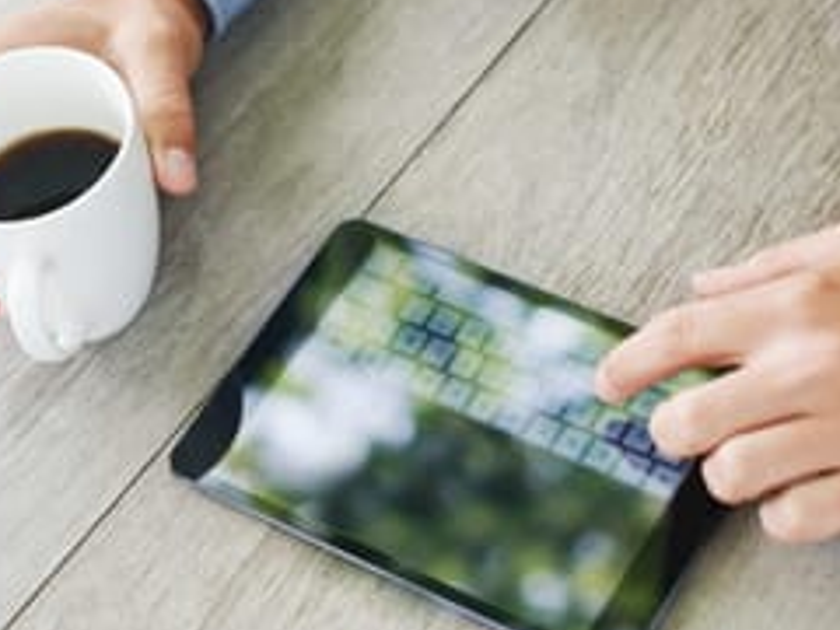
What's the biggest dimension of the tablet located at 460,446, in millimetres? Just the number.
172
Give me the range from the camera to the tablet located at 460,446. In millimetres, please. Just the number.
1145
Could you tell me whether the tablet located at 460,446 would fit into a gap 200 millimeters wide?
Yep
